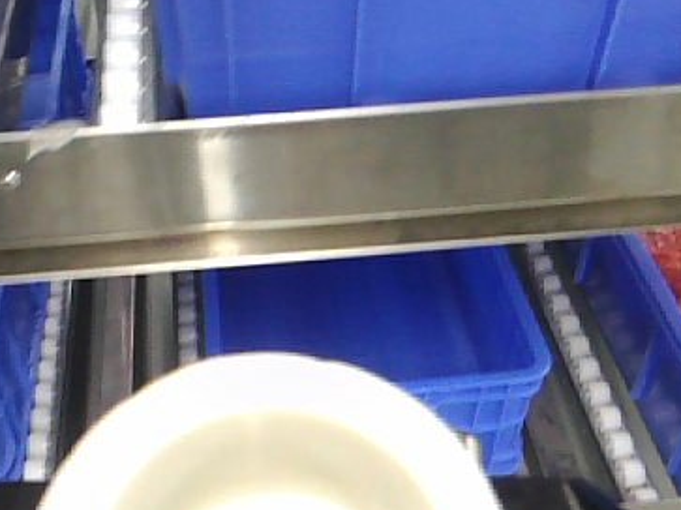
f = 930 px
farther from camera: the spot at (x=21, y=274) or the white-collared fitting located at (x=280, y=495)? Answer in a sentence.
Comparing the white-collared fitting located at (x=280, y=495) and the spot at (x=21, y=274), the more distant object is the spot at (x=21, y=274).
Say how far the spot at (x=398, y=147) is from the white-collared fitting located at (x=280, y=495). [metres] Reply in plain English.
Straight-line distance, the spot at (x=398, y=147) to the white-collared fitting located at (x=280, y=495): 0.417 m.
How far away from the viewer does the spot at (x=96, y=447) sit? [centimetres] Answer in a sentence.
From the viewpoint of this photo, the spot at (x=96, y=447) is 9.4 cm away.
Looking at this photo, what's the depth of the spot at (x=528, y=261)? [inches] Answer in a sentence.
In this image, the depth of the spot at (x=528, y=261) is roughly 48.0 in.
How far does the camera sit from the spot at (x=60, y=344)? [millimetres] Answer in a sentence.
The spot at (x=60, y=344) is at a depth of 1061 mm.
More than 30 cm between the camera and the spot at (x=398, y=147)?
Yes.
